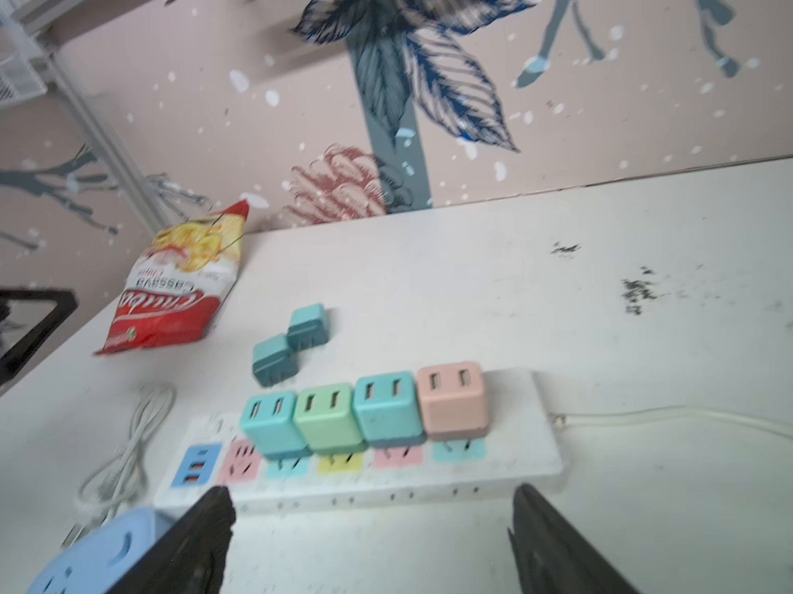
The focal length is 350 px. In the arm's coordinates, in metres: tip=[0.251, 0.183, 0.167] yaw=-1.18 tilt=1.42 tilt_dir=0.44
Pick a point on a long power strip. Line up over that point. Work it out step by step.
Long power strip: at (520, 455)
Spot straight below the gripper: below the picture
Error right in the picture ≈ 0.061 m
Error up in the picture ≈ 0.075 m
Picture right, in the arm's axes = (cos(yaw), sin(yaw)) = (cos(-1.18), sin(-1.18)) = (0.381, -0.925)
Picture up, in the arm's axes = (-sin(yaw), cos(yaw)) = (0.925, 0.381)
Move = error right · picture right + error up · picture up = 0.061 · (0.381, -0.925) + 0.075 · (0.925, 0.381) = (0.093, -0.028) m
Target = tip + move = (0.251, 0.183) + (0.093, -0.028) = (0.344, 0.155) m
Length of the move = √(0.093² + (-0.028)²) = 0.097 m
Lined up before moving (within 0.02 m)? 0.097 ≥ 0.02, so no
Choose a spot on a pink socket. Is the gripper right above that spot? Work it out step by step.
Pink socket: at (243, 460)
Spot straight below the gripper: below the picture
Error right in the picture ≈ -0.142 m
Error up in the picture ≈ 0.108 m
Picture right, in the arm's axes = (cos(yaw), sin(yaw)) = (cos(-1.18), sin(-1.18)) = (0.381, -0.925)
Picture up, in the arm's axes = (-sin(yaw), cos(yaw)) = (0.925, 0.381)
Move = error right · picture right + error up · picture up = -0.142 · (0.381, -0.925) + 0.108 · (0.925, 0.381) = (0.046, 0.172) m
Target = tip + move = (0.251, 0.183) + (0.046, 0.172) = (0.297, 0.355) m
Length of the move = √(0.046² + 0.172²) = 0.178 m
Lined up (within 0.02 m)? 0.178 ≥ 0.02, so no
